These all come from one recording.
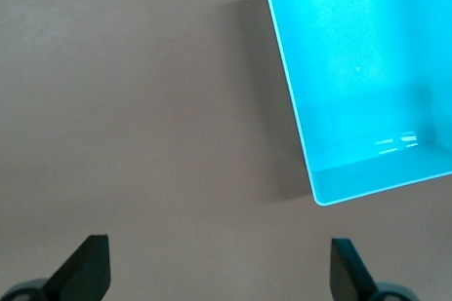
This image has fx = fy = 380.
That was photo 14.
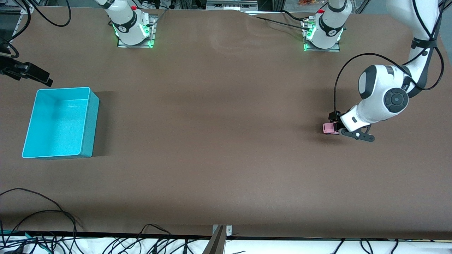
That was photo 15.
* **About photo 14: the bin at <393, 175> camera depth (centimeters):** 55.2
